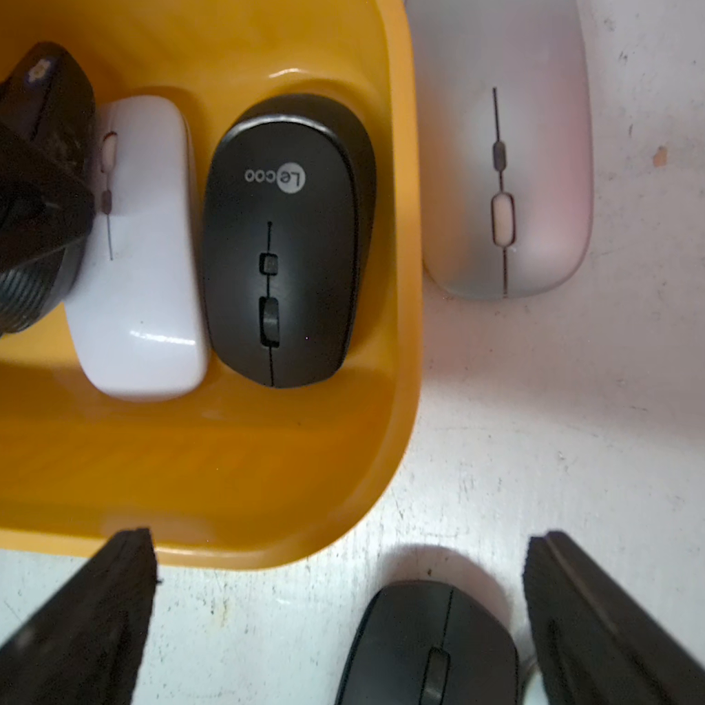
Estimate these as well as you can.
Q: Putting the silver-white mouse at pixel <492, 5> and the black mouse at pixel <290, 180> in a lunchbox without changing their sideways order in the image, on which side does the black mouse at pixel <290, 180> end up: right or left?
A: Left.
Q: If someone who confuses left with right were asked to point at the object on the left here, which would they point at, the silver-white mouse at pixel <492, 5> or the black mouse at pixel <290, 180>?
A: The silver-white mouse.
